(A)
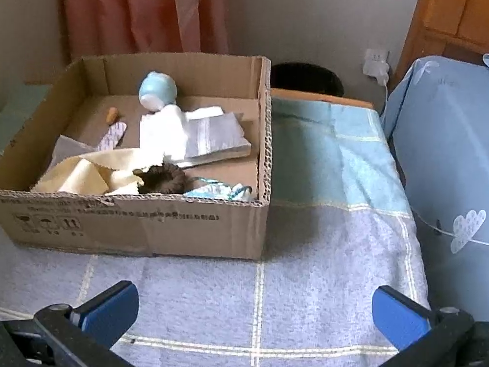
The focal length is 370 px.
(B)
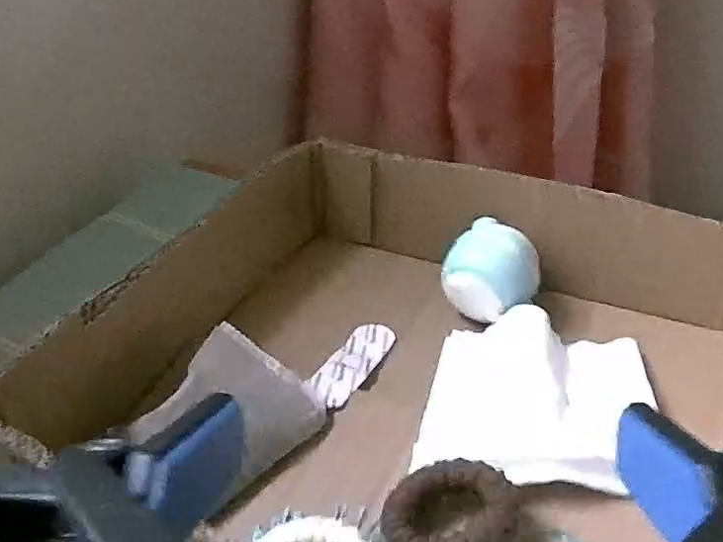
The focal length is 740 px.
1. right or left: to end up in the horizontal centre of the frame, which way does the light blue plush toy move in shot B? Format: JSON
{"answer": "left"}
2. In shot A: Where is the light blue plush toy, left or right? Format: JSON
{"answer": "left"}
